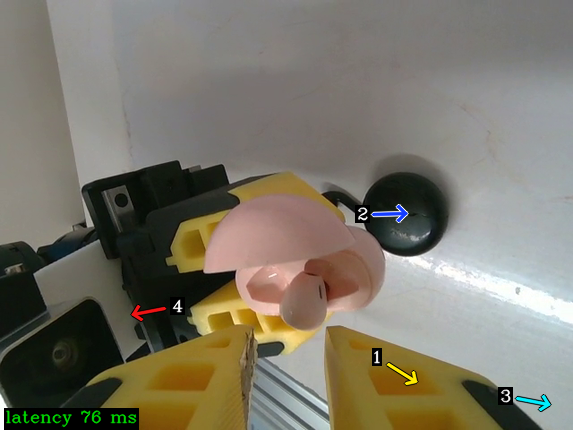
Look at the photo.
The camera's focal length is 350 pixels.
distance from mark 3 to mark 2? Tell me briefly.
Best guess: 12.8 cm.
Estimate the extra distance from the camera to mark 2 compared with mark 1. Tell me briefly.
Something like 12.7 cm.
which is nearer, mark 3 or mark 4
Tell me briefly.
Mark 4, by the look of it.
